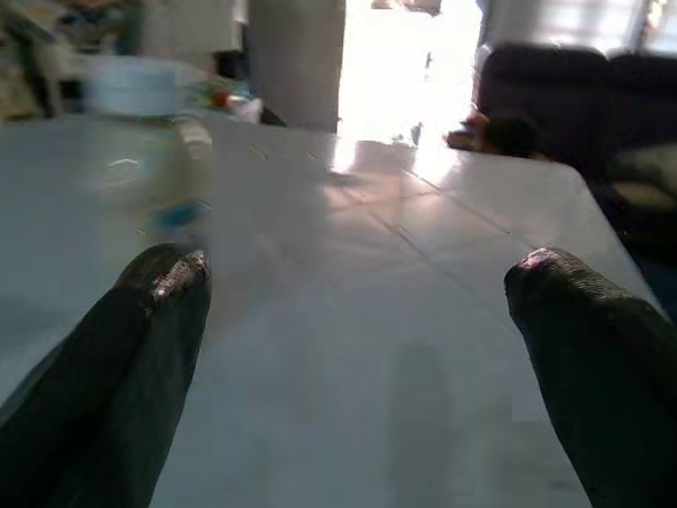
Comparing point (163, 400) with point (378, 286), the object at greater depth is point (378, 286).
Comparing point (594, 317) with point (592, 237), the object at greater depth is point (592, 237).
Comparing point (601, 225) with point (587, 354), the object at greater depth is point (601, 225).
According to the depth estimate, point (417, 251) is 38 cm from the camera.
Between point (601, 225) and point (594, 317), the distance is 47 cm.
